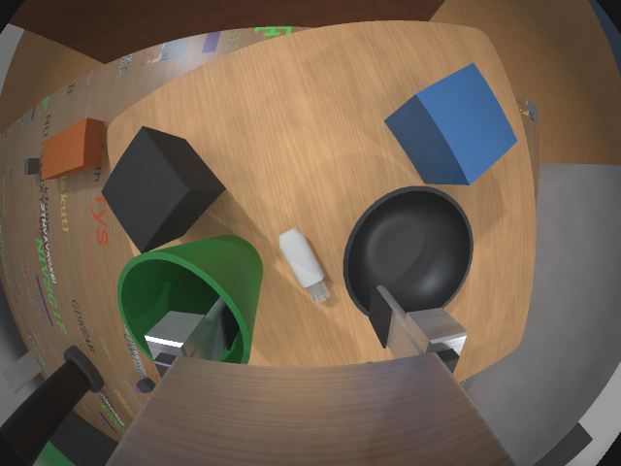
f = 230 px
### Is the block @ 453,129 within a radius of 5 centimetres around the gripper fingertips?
no

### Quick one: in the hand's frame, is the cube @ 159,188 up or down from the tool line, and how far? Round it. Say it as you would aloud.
up seven centimetres

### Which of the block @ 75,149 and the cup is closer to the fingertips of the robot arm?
the cup

